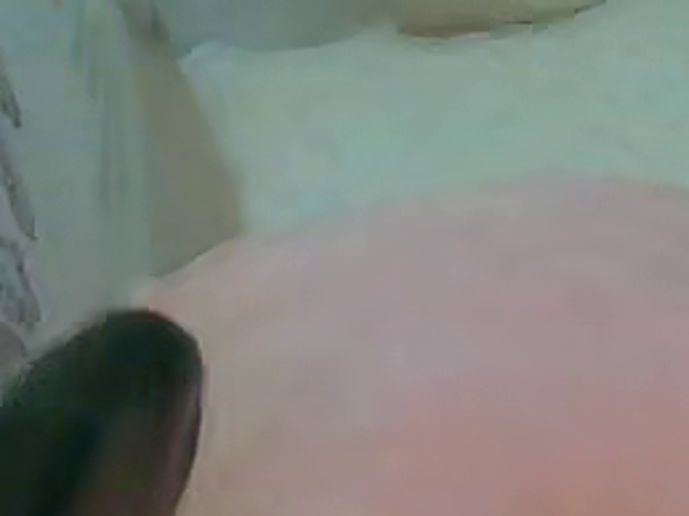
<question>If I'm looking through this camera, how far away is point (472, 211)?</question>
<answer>About 33.2 centimeters.</answer>
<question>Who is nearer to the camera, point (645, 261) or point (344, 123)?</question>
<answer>Point (645, 261).</answer>
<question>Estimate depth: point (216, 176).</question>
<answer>About 86.7 centimeters.</answer>
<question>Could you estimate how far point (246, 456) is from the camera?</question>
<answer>About 22.5 centimeters.</answer>
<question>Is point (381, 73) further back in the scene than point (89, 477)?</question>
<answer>Yes.</answer>
